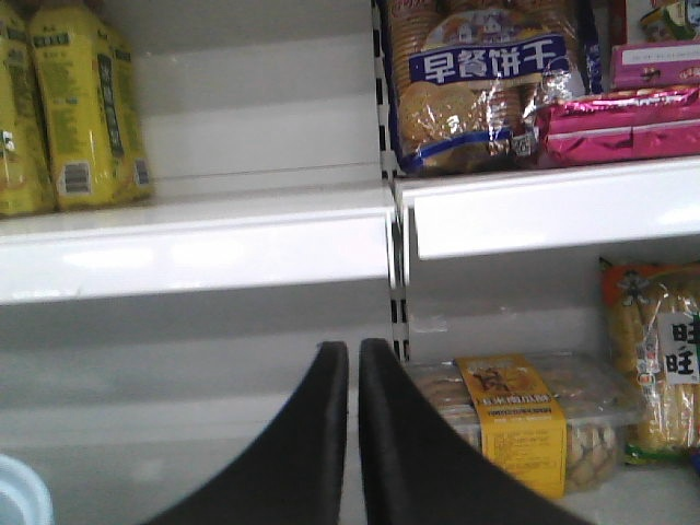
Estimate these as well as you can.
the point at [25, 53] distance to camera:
46.6 centimetres
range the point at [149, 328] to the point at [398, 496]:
63.9 centimetres
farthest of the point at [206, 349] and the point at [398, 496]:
the point at [206, 349]
